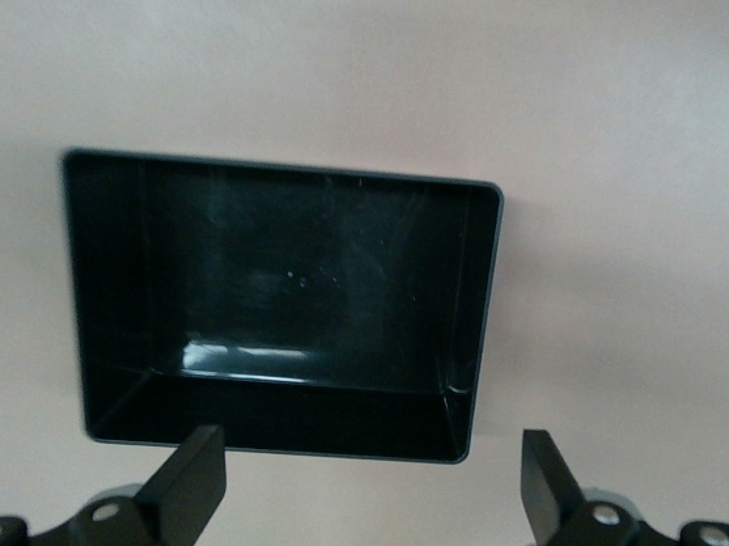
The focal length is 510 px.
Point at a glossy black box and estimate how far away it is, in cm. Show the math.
Location: (480, 308)
Opposite edges: (75, 295), (485, 323)
Span in the image = √((485 - 75)² + (323 - 295)²) = 411 px
Real span ≈ 33.0 cm
Depth = focal length · real span / span in the image = 510 · 33.0 / 411 = 40.9 cm
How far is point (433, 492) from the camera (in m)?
0.557
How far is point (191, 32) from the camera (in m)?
0.430
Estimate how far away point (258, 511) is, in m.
0.560
